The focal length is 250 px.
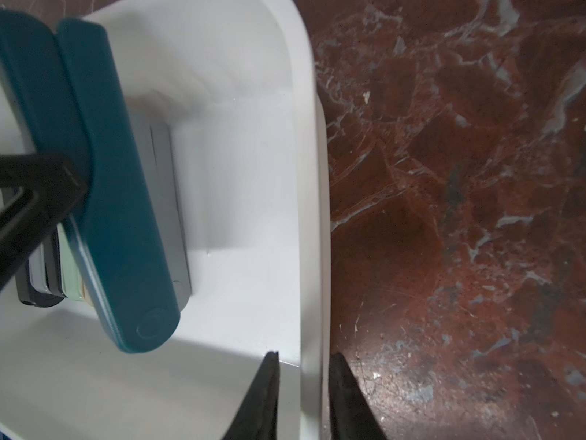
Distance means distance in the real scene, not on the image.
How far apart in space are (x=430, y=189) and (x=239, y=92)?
5.26 inches

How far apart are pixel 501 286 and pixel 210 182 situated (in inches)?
7.59

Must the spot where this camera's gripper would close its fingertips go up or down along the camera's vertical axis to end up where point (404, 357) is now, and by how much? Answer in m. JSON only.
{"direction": "down", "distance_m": 0.025}

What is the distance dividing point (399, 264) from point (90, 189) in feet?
0.506

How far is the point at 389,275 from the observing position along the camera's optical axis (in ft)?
0.477

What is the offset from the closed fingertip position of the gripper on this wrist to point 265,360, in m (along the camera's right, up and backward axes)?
(-0.013, 0.005, 0.007)

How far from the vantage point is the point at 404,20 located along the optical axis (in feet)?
0.450

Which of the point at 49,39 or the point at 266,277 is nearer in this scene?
the point at 49,39

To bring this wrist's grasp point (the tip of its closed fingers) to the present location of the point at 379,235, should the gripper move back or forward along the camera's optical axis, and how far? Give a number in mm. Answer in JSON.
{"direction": "forward", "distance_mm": 52}

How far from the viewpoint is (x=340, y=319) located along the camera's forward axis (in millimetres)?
158

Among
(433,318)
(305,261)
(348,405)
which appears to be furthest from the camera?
(433,318)

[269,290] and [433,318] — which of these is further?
[269,290]

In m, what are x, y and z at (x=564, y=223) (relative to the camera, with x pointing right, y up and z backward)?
(0.129, -0.001, -0.113)

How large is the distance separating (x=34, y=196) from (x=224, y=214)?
106 millimetres

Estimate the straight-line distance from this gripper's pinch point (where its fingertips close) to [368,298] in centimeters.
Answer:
7.1

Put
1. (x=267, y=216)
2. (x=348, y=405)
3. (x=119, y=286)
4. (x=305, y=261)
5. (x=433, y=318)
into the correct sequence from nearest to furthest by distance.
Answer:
(x=348, y=405) → (x=305, y=261) → (x=119, y=286) → (x=433, y=318) → (x=267, y=216)

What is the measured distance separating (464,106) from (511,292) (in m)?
0.093

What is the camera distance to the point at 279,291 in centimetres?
17.2

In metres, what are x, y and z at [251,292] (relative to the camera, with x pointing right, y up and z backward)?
(-0.030, -0.049, -0.181)

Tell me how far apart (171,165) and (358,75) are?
5.99 inches

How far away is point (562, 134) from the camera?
0.112 metres

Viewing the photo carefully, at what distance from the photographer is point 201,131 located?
0.192m

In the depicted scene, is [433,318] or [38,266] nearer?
[433,318]

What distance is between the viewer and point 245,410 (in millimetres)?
66

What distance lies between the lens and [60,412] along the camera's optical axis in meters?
0.201

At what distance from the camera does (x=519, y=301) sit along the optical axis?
121mm

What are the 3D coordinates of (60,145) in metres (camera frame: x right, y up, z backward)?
(-0.088, 0.026, -0.097)
